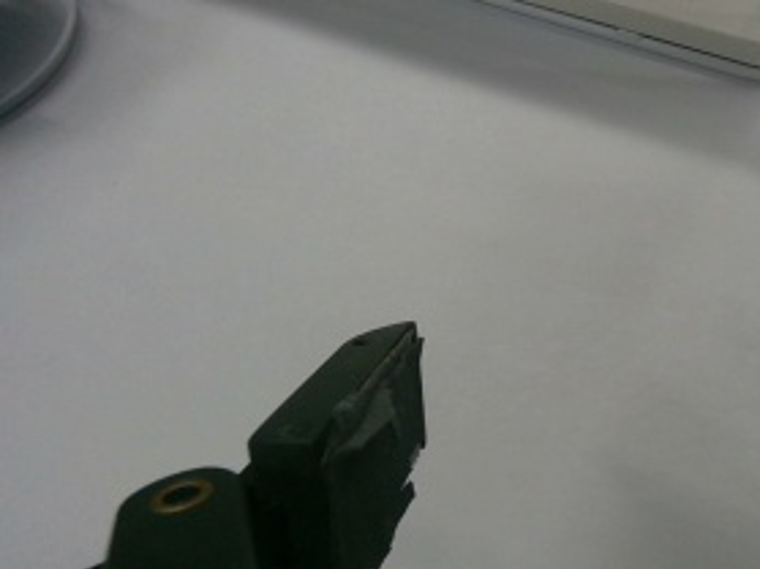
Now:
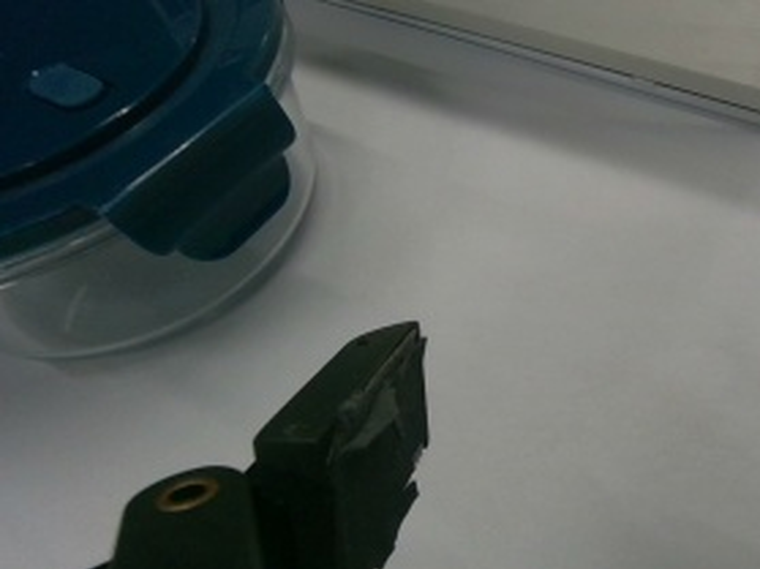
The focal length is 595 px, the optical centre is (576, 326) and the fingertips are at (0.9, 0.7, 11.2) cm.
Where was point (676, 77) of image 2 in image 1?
[662, 28]
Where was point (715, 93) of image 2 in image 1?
[702, 46]
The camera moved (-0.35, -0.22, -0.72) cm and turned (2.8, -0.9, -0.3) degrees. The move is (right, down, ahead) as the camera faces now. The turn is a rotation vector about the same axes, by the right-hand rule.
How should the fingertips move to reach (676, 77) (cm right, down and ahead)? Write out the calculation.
Match in image 1: (662, 28)
Lens distortion: small
With the camera's turn undone = (662, 28) rotated by (-2.8, 0.9, 0.3) degrees = (671, 63)
Parallax in y = 63 - 77 = -14 px
Pixels from centre = 63 - 326 = -263 px
Depth = (focal length · move down - pixels from centre · move ahead) / parallax = (595 · (-0.22) - (-263) · (-0.72)) / (-14) = (-130.9 - 189.36) / (-14) = -320.26 / (-14) = 22.9 cm
Right of the camera = (x - centre x) · depth / focal length = (676 - 576) · 22.9 / 595 = 3.8 cm
Down from the camera = (y - centre y) · depth / focal length = (77 - 326) · 22.9 / 595 = -9.6 cm
From the fingertips = (right, down, depth) - fingertips = (3.8, -9.6, 22.9) - (0.9, 0.7, 11.2) = (2.9, -10.3, 11.7) cm
Between the fingers? no
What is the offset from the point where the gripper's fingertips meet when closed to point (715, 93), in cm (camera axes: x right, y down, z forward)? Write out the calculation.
Match in image 1: (702, 46)
Lens distortion: small, but the shift is too small to rely on once the turn is undone
Depth by eye ≈ 23.1 cm
Right of the camera = (x - centre x) · depth / focal length = (715 - 576) · 23.1 / 595 = 5.4 cm
Down from the camera = (y - centre y) · depth / focal length = (93 - 326) · 23.1 / 595 = -9.0 cm
From the fingertips = (right, down, depth) - fingertips = (5.4, -9.0, 23.1) - (0.9, 0.7, 11.2) = (4.5, -9.7, 11.9) cm
Between the fingers? no
